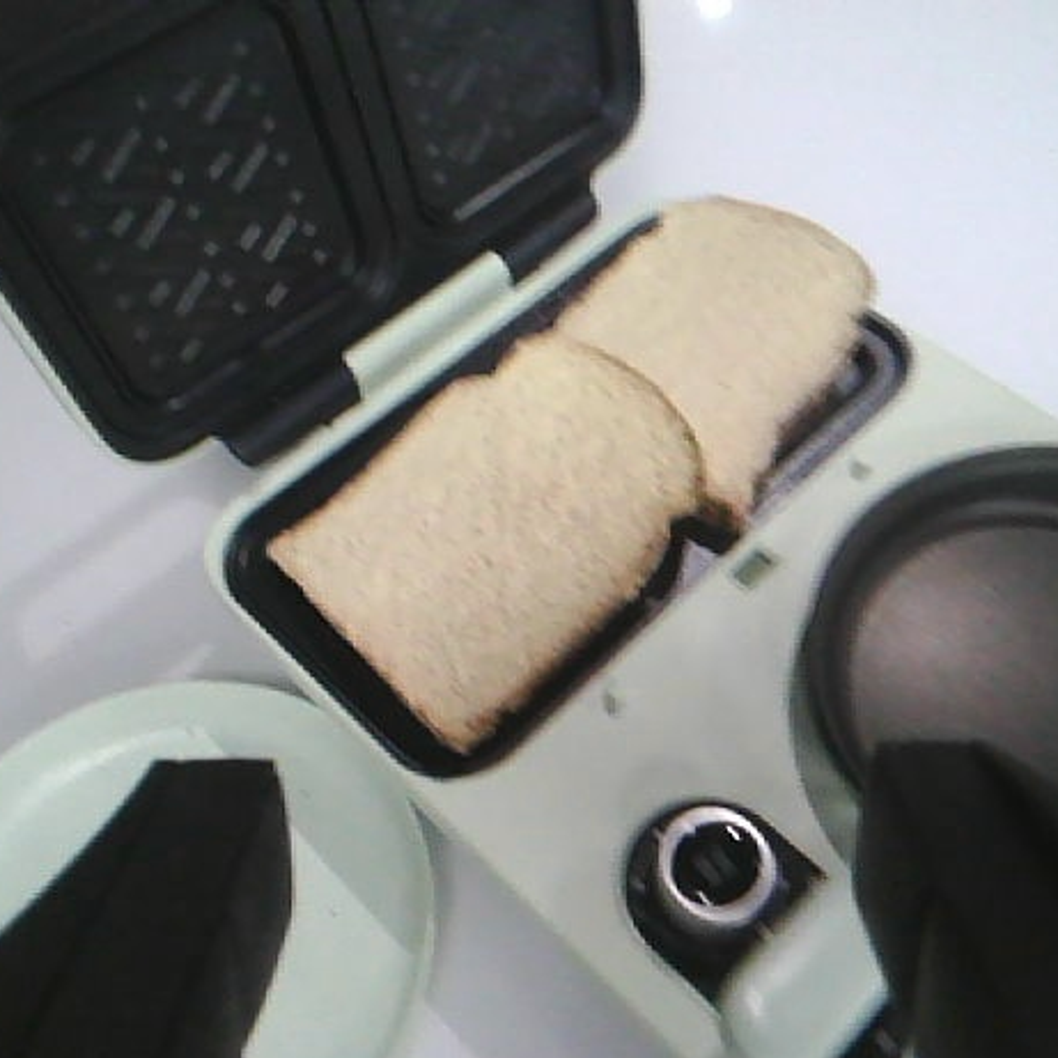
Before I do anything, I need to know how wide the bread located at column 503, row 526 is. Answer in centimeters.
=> That'd be about 13.2cm.
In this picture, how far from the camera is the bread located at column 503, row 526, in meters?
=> It's about 0.376m away.
